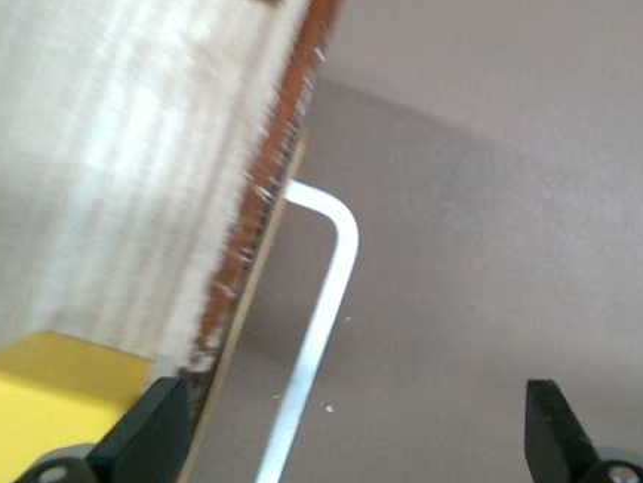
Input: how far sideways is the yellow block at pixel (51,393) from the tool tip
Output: left: 10 centimetres
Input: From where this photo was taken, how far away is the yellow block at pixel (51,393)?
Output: 18 centimetres
